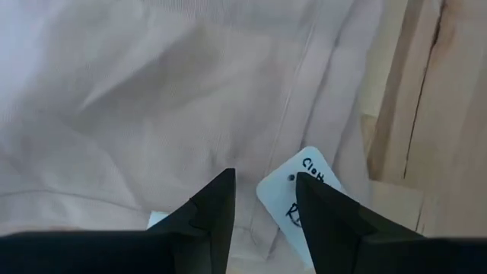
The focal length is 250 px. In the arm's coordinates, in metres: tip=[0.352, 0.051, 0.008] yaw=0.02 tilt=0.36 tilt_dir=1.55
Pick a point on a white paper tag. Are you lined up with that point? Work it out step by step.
White paper tag: at (278, 191)
Where the gripper would land: (264, 174)
Error right in the picture ≈ 0.007 m
Error up in the picture ≈ -0.008 m
Picture right, in the arm's axes = (cos(yaw), sin(yaw)) = (cos(0.02), sin(0.02)) = (1.000, 0.020)
Picture up, in the arm's axes = (-sin(yaw), cos(yaw)) = (-0.020, 1.000)
Move = error right × picture right + error up × picture up = 0.007 × (1.000, 0.020) + (-0.008) × (-0.020, 1.000) = (0.007, -0.008) m
Goal = tip + move = (0.352, 0.051) + (0.007, -0.008) = (0.359, 0.043) m
Distance to move = √(0.007² + (-0.008)²) = 0.011 m
Lined up (within 0.02 m)? 0.011 < 0.02, so yes
